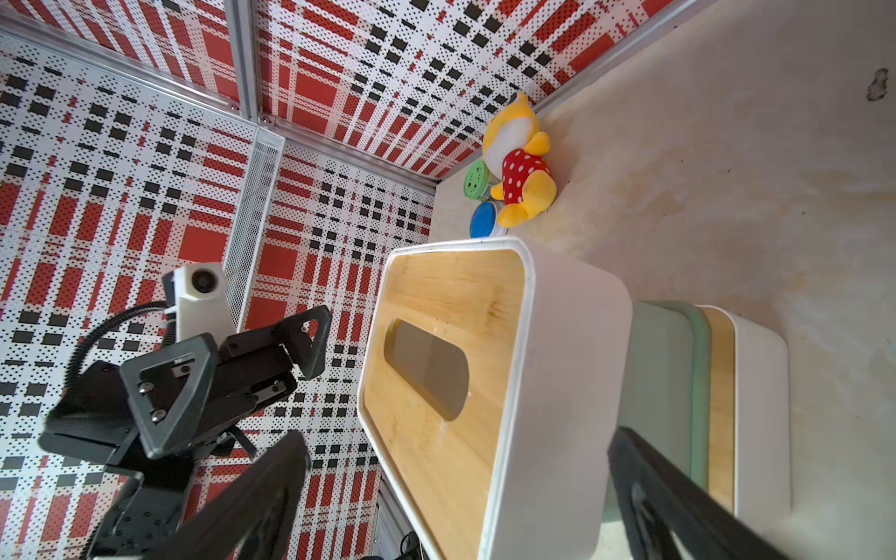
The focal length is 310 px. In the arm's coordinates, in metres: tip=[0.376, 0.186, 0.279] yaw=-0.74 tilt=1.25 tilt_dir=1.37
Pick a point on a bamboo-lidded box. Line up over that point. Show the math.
Bamboo-lidded box: at (490, 389)
Going straight down, the gripper lands at: (505, 454)
Gap right in the image ≈ -0.005 m
Gap up in the image ≈ 0.020 m
Image right, in the arm's axes = (cos(yaw), sin(yaw)) = (cos(-0.74), sin(-0.74)) = (0.738, -0.674)
Image up, in the arm's axes = (-sin(yaw), cos(yaw)) = (0.674, 0.738)
Move = gap right × image right + gap up × image up = -0.005 × (0.738, -0.674) + 0.020 × (0.674, 0.738) = (0.010, 0.018) m
Goal = tip + move = (0.376, 0.186) + (0.010, 0.018) = (0.386, 0.204) m
Length of the move = √(0.010² + 0.018²) = 0.021 m
Lined up before moving (within 0.02 m)? 0.021 ≥ 0.02, so no
